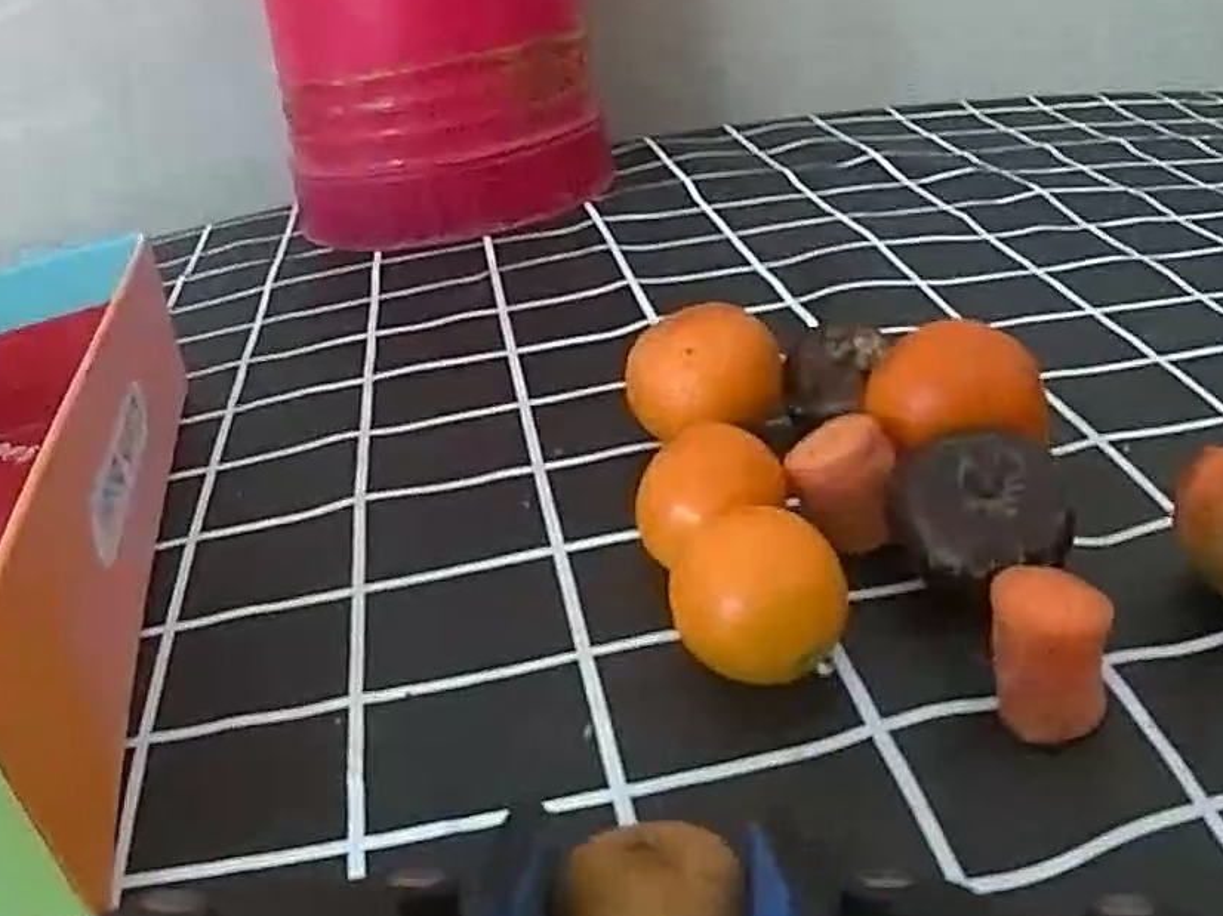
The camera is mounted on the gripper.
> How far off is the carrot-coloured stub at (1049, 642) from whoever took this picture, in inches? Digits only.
6.8
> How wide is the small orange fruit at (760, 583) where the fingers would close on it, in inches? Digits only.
1.2
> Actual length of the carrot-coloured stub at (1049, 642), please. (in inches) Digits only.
1.2
